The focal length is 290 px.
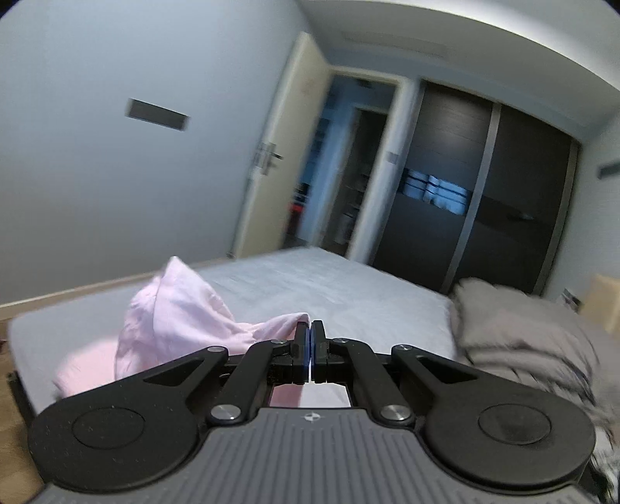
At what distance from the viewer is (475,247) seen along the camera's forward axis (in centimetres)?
227.1

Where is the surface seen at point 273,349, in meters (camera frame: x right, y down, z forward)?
(-0.014, 0.034, 0.102)

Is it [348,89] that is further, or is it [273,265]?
[348,89]

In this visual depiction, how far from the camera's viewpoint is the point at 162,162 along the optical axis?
1.46 meters

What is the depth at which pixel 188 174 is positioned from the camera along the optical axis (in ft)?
5.50

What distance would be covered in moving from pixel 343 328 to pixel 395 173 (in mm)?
2024

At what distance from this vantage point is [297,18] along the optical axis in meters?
1.85

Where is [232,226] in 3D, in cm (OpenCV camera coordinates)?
(-63.8, -24.8, 226.1)

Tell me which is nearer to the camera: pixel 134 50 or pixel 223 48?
pixel 134 50

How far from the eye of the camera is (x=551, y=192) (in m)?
1.88

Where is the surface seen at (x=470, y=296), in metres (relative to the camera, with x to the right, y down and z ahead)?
(0.689, 0.166, 1.119)

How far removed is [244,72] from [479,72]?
1977 millimetres

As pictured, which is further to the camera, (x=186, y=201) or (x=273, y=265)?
(x=186, y=201)

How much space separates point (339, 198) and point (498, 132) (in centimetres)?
215.6

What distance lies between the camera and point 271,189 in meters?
2.48

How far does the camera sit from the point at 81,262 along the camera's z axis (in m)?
1.16

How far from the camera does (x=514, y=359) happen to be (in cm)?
65.4

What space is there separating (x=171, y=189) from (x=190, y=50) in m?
0.87

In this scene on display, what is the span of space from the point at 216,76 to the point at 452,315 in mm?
1922

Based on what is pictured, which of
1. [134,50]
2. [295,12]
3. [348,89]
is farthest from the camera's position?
[348,89]

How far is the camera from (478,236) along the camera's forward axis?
2248mm

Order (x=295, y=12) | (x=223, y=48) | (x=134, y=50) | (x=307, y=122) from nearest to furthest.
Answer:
(x=134, y=50), (x=223, y=48), (x=295, y=12), (x=307, y=122)

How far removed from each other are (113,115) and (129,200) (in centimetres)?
48.7
